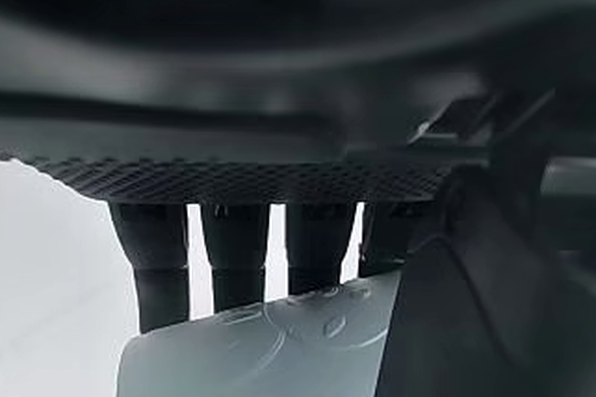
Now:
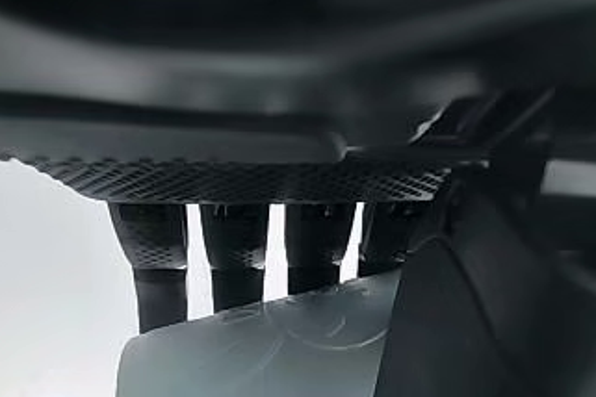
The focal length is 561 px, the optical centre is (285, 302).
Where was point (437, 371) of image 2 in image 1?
on the gripper
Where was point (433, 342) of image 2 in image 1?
on the gripper
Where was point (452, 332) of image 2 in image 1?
on the gripper
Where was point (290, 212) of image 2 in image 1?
on the gripper
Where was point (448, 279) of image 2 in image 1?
on the gripper
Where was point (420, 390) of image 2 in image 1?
on the gripper
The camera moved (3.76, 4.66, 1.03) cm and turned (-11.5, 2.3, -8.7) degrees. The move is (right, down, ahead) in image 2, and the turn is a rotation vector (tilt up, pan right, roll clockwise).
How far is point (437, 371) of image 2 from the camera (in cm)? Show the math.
Match in image 1: it moves with the camera, so can't triangulate
Depth ~ 6.3 cm
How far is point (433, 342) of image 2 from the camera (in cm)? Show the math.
Match in image 1: it moves with the camera, so can't triangulate
Depth ~ 6.3 cm
